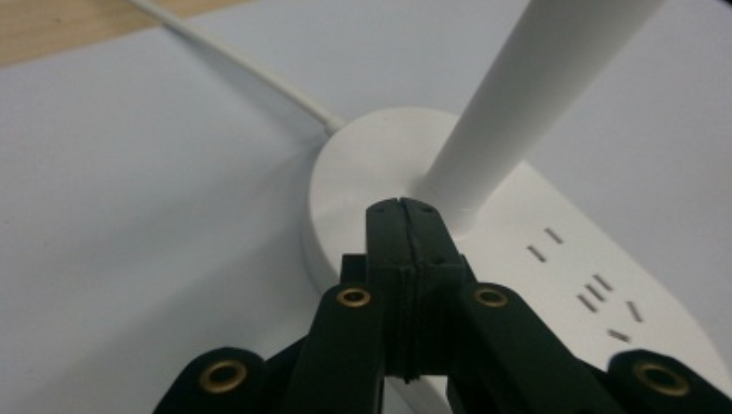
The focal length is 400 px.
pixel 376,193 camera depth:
15cm
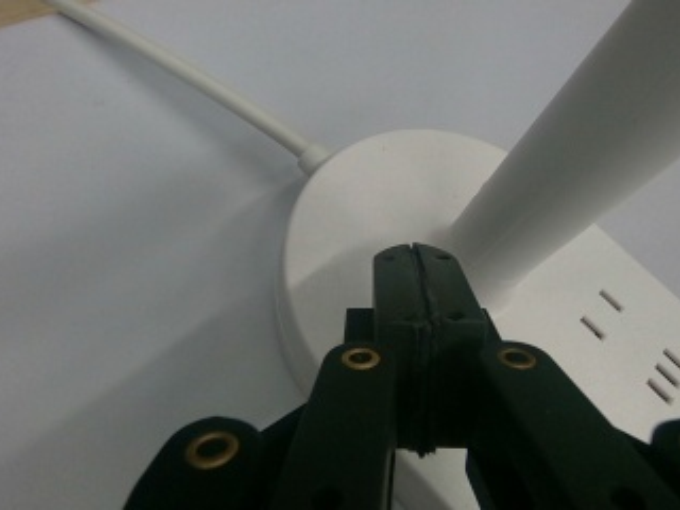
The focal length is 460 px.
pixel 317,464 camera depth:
5cm
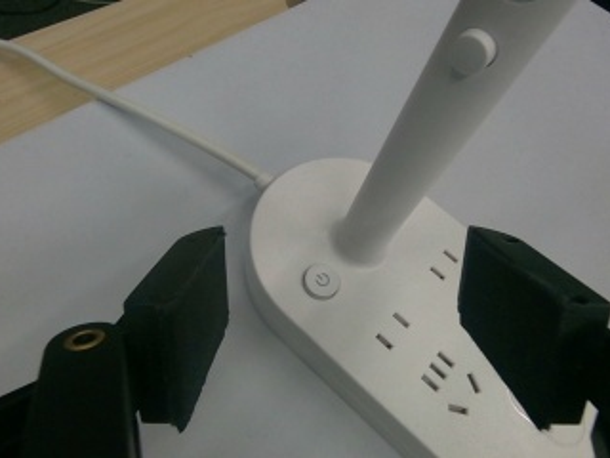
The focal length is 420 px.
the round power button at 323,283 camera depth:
18cm
